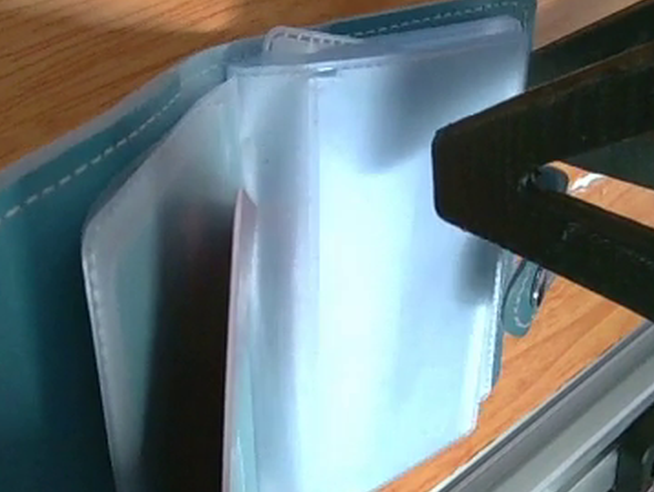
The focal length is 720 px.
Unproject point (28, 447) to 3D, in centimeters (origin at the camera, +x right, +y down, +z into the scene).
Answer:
(-3.6, 2.4, 8.1)

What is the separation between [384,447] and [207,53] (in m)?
0.092

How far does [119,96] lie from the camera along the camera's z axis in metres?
0.111

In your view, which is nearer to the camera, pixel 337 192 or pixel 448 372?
pixel 337 192

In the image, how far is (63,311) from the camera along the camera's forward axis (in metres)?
0.086

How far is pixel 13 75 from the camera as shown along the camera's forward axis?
0.324 ft

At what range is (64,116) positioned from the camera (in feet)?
0.346

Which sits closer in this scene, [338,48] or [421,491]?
[338,48]

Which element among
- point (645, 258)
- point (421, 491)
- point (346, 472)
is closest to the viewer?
point (645, 258)

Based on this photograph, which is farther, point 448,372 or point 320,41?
point 448,372

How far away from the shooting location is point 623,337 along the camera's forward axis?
26.7 cm

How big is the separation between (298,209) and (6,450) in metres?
0.066

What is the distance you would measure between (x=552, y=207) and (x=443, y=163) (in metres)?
0.018

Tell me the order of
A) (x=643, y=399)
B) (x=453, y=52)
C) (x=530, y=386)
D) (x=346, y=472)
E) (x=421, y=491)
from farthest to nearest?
(x=643, y=399) > (x=530, y=386) > (x=421, y=491) > (x=346, y=472) > (x=453, y=52)

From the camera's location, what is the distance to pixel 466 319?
161 millimetres

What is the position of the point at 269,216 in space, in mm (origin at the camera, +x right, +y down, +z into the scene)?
(-10, -5, 128)

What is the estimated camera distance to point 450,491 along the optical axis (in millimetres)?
238

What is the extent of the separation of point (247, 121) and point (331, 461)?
0.074 m

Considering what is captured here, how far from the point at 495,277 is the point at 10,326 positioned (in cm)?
11.2

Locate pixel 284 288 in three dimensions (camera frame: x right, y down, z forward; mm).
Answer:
(-8, 8, 133)

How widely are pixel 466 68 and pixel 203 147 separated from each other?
0.054 metres

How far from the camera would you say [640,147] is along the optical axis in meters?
0.154

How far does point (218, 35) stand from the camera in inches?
4.69
